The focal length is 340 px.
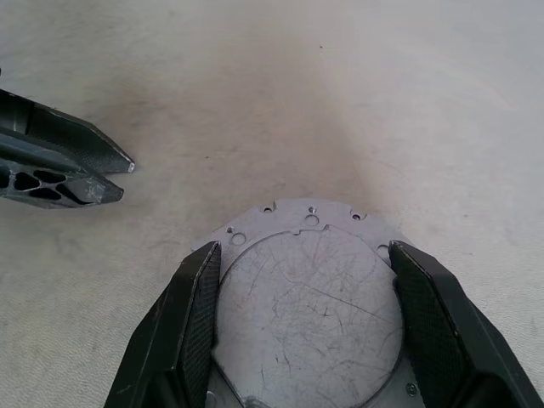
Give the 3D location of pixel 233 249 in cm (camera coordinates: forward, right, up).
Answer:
(10.3, -1.1, -1.4)

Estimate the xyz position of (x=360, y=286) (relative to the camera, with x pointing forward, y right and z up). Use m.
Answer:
(0.093, 0.026, -0.023)

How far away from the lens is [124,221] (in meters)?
0.140

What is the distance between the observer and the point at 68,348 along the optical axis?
11.0 centimetres

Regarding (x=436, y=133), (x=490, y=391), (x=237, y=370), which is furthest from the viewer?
(x=436, y=133)

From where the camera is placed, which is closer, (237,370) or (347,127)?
(237,370)

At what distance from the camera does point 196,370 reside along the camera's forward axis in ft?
0.234

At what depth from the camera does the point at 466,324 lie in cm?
6.7

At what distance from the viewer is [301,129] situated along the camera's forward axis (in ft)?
0.582

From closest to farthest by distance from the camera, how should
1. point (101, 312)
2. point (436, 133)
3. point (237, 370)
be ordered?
point (237, 370)
point (101, 312)
point (436, 133)

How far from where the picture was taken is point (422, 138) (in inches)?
6.73

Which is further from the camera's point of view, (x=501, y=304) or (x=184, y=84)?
(x=184, y=84)

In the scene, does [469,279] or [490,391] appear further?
[469,279]

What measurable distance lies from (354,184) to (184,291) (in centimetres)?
10.3

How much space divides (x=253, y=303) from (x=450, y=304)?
0.048m

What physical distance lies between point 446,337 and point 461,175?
110 millimetres

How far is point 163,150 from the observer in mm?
169

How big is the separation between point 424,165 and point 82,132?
0.519 feet

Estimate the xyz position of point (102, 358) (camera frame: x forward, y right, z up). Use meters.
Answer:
(0.108, -0.054, -0.050)

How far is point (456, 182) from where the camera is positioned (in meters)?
0.153

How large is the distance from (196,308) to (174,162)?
0.335 feet

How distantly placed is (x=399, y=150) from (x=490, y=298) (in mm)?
79

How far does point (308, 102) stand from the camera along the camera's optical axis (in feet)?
0.629
